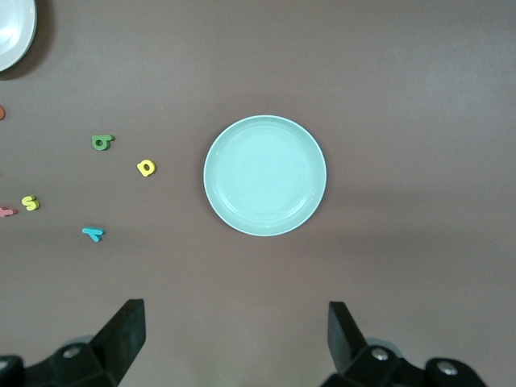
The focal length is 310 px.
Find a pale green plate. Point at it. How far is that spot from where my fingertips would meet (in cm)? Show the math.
Where the fingertips would meet: pixel (239, 308), depth ≈ 16.4 cm
Pale green plate: pixel (264, 165), depth ≈ 52.1 cm
Ahead = object depth − fingertip depth = 52.1 − 16.4 = 35.7 cm
Right of the fingertips ≈ 1.7 cm
Down from the fingertips ≈ -10.8 cm
Straight-line distance = √(ahead² + right² + down²) = √(35.7² + 1.7² + (-10.8)²) = 37.3 cm
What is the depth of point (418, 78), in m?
0.49
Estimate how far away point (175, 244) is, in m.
0.56
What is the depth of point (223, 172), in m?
0.52
